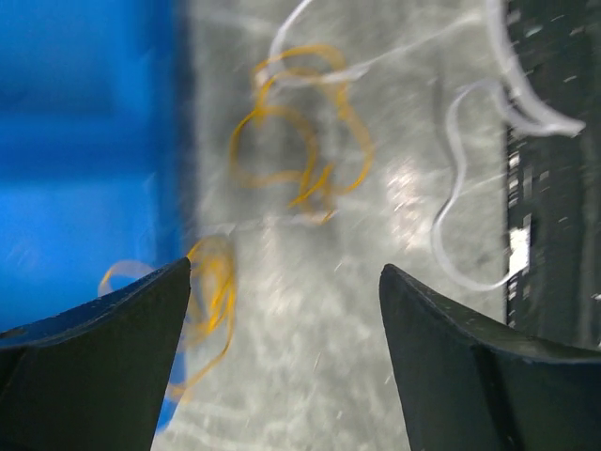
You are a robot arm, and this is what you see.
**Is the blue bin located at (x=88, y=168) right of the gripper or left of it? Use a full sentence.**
Horizontally, the blue bin located at (x=88, y=168) is offset from the gripper to the left.

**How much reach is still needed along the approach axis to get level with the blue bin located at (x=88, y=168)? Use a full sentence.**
Looking down the gripper's axis, the fingertips are behind the blue bin located at (x=88, y=168) by 2.8 centimeters.

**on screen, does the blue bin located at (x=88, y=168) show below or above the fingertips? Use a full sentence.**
In the picture, the blue bin located at (x=88, y=168) is above the fingertips.

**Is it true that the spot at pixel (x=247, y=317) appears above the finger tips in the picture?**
No.

